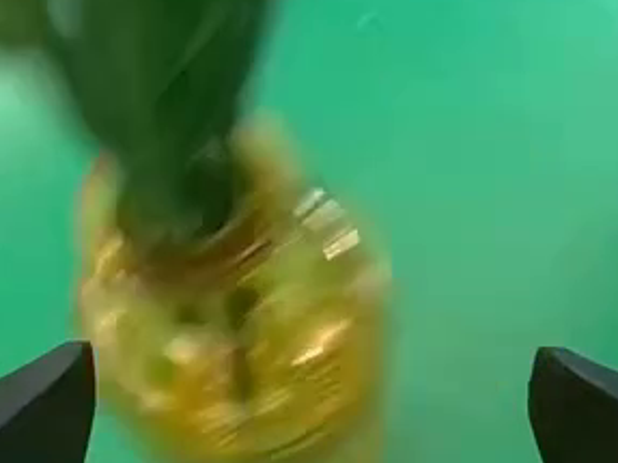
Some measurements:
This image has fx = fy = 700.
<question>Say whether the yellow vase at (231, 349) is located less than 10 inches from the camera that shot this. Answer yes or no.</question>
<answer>Yes</answer>
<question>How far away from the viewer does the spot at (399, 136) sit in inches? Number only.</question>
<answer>11.0</answer>
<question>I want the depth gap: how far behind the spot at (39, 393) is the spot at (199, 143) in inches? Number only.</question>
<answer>0.8</answer>
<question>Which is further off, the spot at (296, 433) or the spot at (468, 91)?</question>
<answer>spot at (468, 91)</answer>
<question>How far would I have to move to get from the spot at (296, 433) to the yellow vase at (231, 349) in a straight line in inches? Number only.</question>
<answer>1.0</answer>
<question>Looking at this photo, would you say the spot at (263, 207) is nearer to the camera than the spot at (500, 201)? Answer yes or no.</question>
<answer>Yes</answer>
